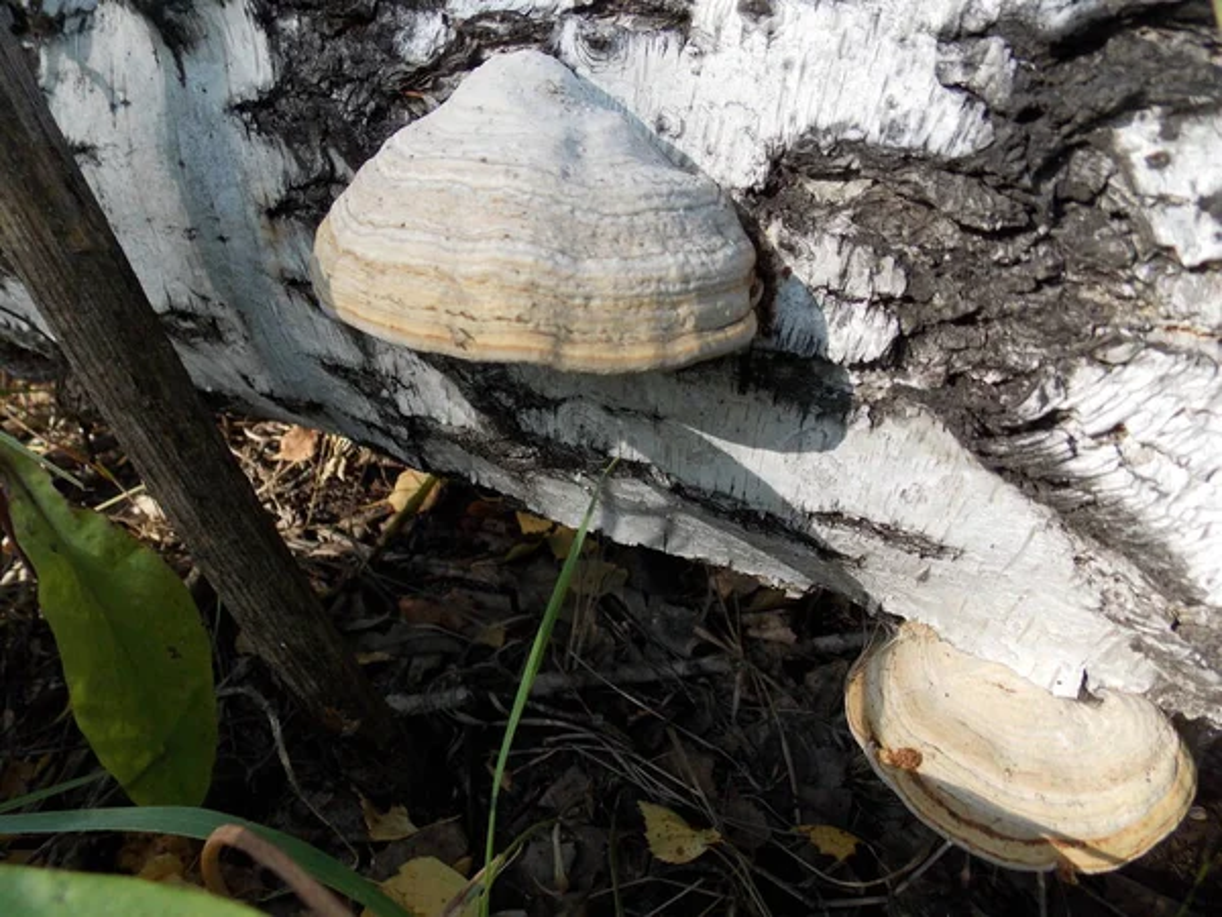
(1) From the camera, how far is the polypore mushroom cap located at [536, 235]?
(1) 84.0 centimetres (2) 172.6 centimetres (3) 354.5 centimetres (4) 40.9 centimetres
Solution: 4
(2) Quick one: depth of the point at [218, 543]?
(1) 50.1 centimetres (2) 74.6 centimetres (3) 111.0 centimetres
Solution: 1
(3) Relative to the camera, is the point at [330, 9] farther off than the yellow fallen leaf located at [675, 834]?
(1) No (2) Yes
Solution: 1
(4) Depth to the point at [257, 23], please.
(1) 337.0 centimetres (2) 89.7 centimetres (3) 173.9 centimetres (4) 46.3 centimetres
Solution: 4
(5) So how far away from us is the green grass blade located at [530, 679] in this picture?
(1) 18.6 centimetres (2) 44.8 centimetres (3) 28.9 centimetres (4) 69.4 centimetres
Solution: 2
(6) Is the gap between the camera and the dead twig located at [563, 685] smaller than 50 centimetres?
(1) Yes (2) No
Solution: 2
